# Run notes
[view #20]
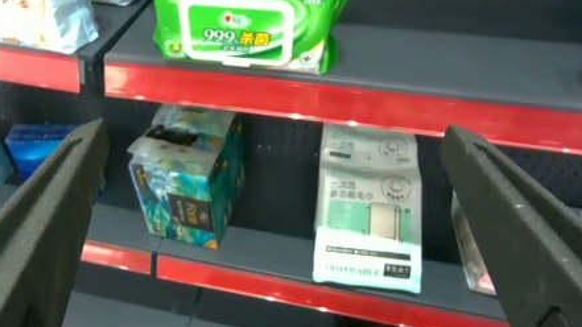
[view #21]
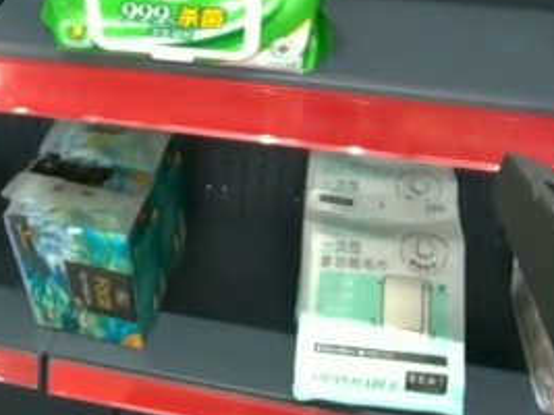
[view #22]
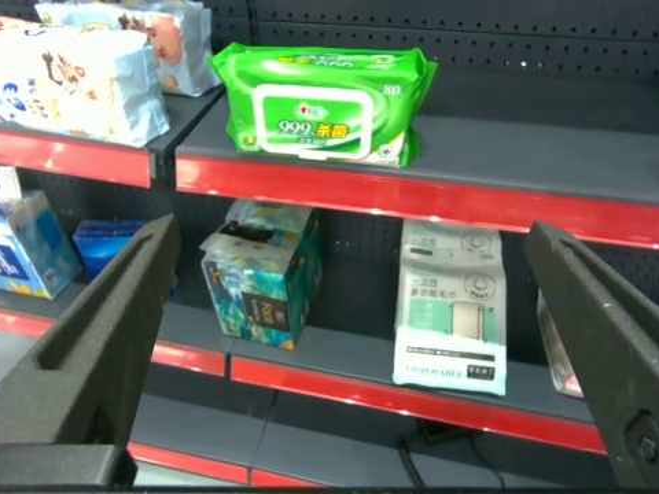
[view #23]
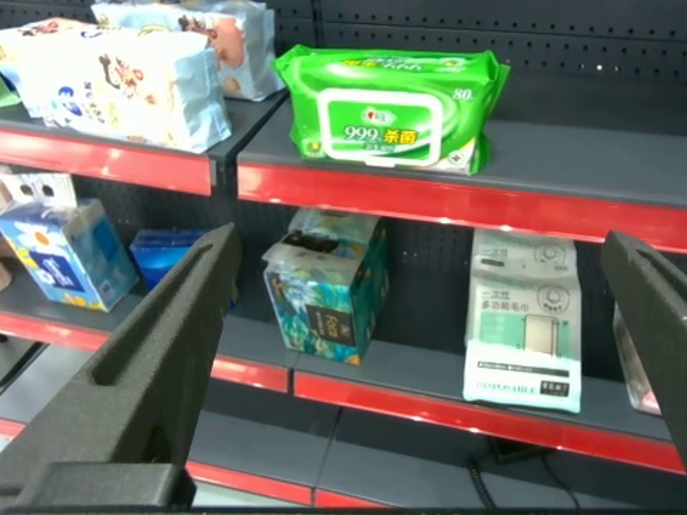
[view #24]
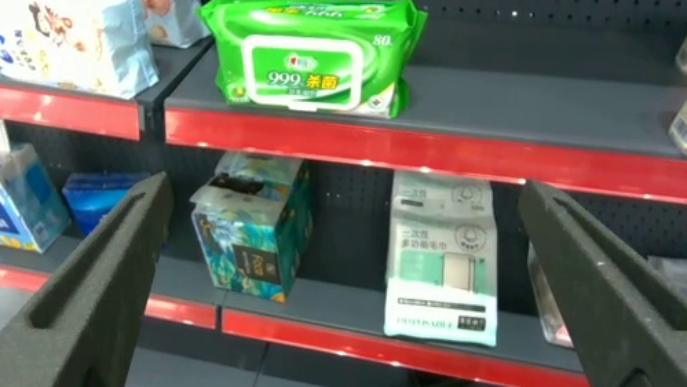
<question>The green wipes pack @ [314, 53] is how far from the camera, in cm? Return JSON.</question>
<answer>{"value_cm": 41.9}</answer>
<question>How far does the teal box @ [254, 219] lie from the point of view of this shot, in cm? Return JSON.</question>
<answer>{"value_cm": 62.5}</answer>
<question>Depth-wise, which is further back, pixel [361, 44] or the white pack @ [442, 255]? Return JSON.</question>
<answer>{"value": "white pack @ [442, 255]"}</answer>
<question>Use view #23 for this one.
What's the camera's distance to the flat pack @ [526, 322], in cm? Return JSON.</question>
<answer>{"value_cm": 68.2}</answer>
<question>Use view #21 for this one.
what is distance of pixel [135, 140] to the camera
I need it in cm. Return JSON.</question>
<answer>{"value_cm": 72.5}</answer>
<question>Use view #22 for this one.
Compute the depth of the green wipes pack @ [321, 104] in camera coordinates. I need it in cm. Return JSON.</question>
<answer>{"value_cm": 42.0}</answer>
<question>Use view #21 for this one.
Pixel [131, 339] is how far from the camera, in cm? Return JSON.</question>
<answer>{"value_cm": 71.8}</answer>
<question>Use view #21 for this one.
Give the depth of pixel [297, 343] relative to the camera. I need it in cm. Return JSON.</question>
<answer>{"value_cm": 71.0}</answer>
